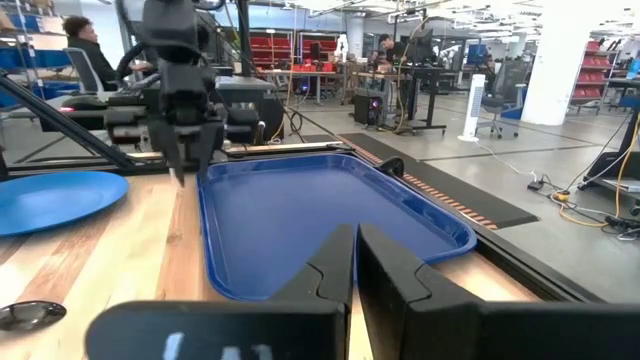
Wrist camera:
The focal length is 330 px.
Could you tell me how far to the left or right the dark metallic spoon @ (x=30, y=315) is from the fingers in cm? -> Roughly 29.3 cm left for the dark metallic spoon @ (x=30, y=315).
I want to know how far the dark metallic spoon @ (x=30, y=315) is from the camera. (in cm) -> It's about 30.9 cm away.
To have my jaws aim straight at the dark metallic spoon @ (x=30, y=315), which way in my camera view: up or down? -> Down.
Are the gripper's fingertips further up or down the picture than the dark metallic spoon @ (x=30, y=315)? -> The gripper's fingertips are further up in the picture.
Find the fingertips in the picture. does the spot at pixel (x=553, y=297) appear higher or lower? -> The spot at pixel (x=553, y=297) is lower in the picture.
